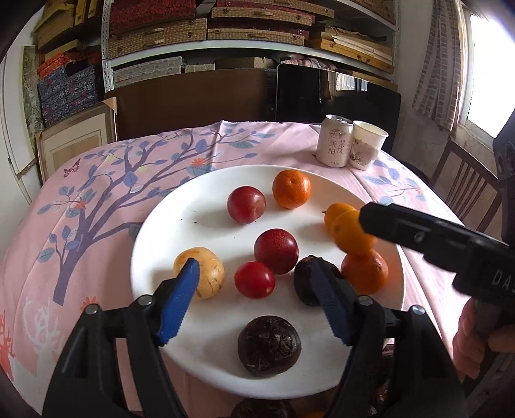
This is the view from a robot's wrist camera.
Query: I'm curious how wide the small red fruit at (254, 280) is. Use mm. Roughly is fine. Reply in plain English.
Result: Side to side, the width of the small red fruit at (254, 280) is about 31 mm.
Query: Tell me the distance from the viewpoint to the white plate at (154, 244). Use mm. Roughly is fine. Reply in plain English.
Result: Looking through the camera, the white plate at (154, 244) is about 168 mm away.
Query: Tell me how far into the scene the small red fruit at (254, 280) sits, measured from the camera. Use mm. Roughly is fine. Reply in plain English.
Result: From the lens, the small red fruit at (254, 280) is about 141 mm away.
